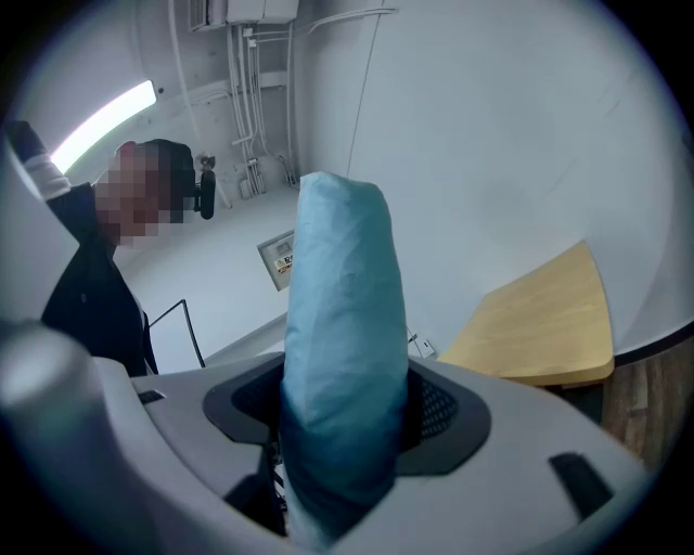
the point at x=279, y=193 camera distance: 1.9 m
straight-line distance the point at x=402, y=130 to the point at x=254, y=232: 1.6 m
direct distance the point at x=268, y=261–the point at x=242, y=208: 0.8 m
straight-line distance the point at x=279, y=193 to the point at x=241, y=220: 0.6 m
depth to the point at x=241, y=220: 1.6 m
